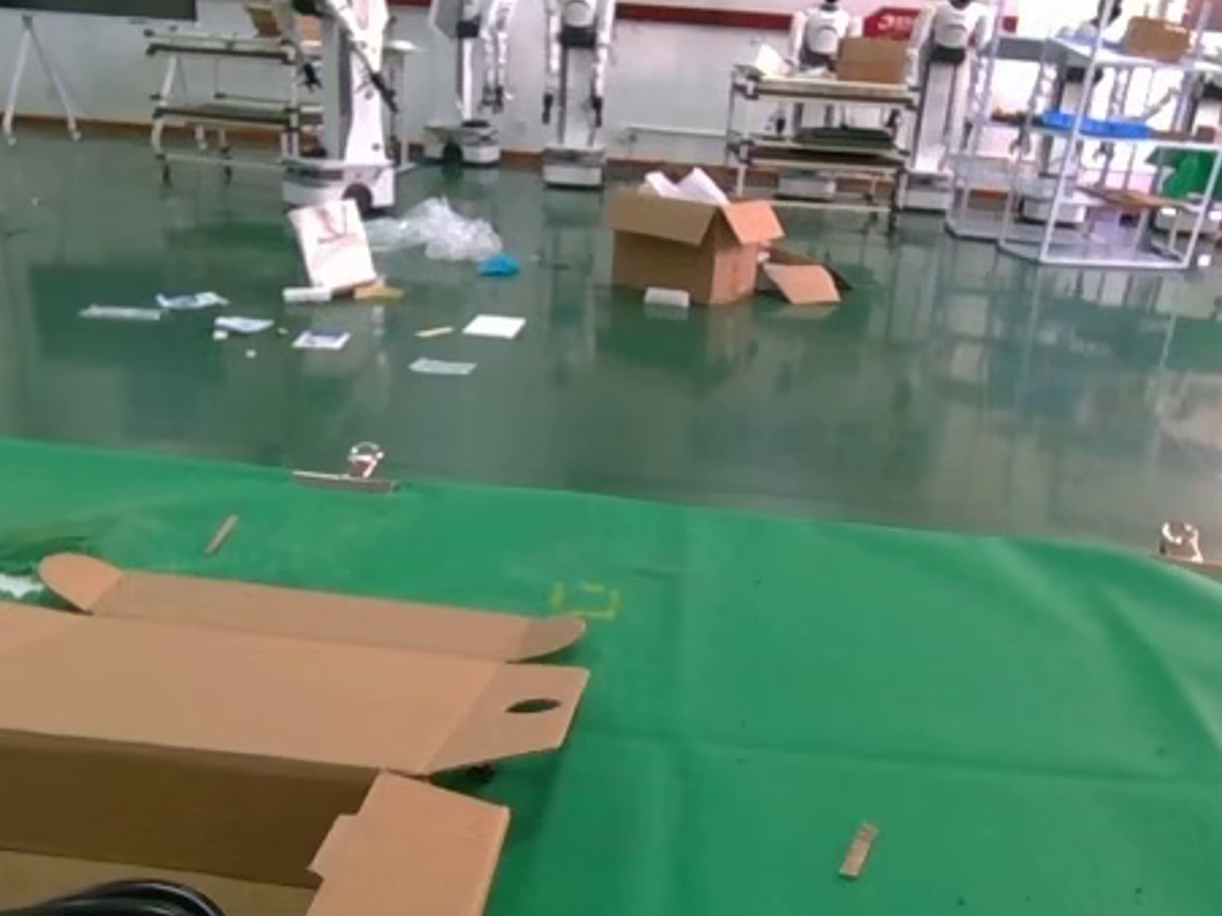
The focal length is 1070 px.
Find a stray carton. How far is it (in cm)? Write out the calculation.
Pixel: (692, 247)
Opposite edges: (616, 241), (759, 254)
Size in the image = √((759 − 616)² + (254 − 241)²) = 144 px
Physical size ≈ 56.6 cm
Distance = focal length × physical size ÷ size in the image = 1070 × 56.6 ÷ 144 = 420.6 cm
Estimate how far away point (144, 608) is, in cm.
58.1
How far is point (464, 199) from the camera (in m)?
5.601
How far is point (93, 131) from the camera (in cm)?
620.3
